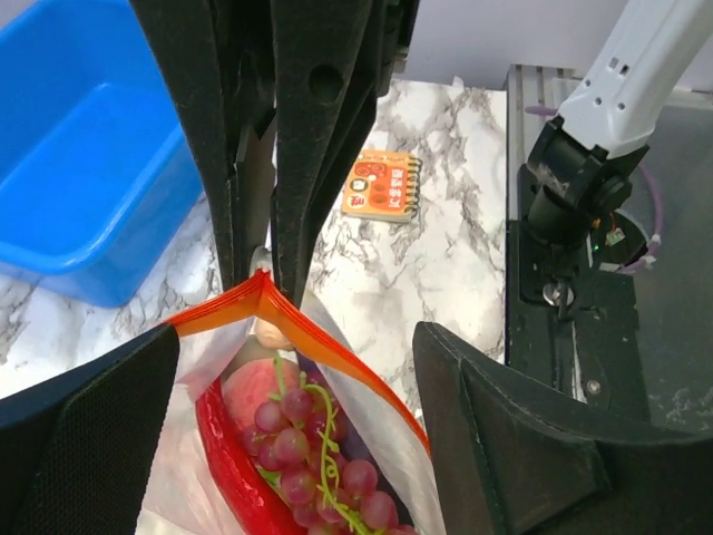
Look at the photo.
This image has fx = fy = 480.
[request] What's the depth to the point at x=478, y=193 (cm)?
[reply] 59.0 cm
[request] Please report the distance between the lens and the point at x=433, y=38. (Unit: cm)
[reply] 71.6 cm
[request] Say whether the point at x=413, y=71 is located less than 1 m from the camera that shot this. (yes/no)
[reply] yes
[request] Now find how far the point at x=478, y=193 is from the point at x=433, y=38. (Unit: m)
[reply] 0.278 m
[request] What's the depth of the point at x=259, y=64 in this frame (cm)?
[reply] 12.0 cm
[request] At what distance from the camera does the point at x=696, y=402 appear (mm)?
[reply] 450 mm
